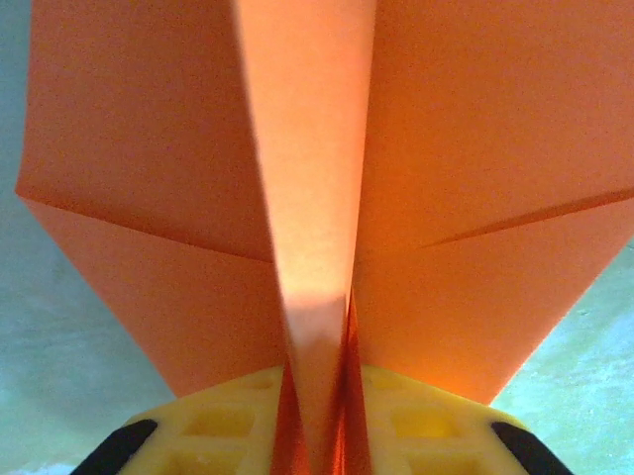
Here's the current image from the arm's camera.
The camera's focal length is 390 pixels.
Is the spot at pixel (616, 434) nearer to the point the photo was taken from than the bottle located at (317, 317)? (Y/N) not in this picture
